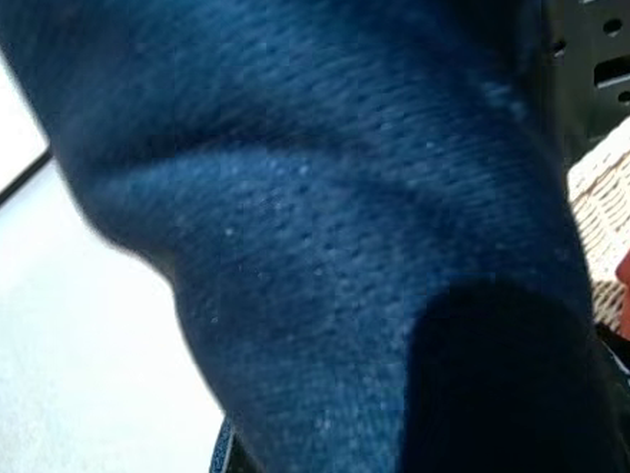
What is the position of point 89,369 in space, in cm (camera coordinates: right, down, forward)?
(-39.5, 23.4, 101.9)

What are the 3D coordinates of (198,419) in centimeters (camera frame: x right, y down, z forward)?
(-16.7, 26.5, 83.2)

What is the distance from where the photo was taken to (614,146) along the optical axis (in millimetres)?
315

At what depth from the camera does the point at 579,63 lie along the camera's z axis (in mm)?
315

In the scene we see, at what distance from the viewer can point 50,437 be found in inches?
37.91

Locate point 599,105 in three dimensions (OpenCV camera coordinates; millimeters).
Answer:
(180, -83, 336)

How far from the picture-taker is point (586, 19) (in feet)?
0.970

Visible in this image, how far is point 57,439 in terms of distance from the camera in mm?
953

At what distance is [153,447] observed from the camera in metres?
0.842

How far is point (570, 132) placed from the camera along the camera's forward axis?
35.1 centimetres

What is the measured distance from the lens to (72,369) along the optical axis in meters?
1.041

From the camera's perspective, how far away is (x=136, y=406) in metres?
0.911
